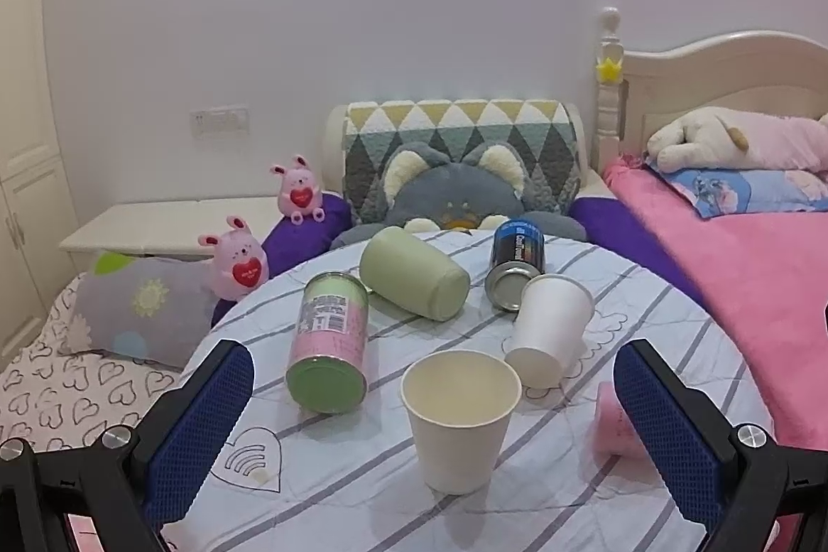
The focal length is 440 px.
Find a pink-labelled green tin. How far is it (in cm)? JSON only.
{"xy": [327, 379], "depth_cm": 30.7}
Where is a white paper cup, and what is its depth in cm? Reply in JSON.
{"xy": [461, 396], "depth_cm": 27.0}
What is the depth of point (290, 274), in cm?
52.6
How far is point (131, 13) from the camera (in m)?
1.17
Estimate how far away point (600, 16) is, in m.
1.15
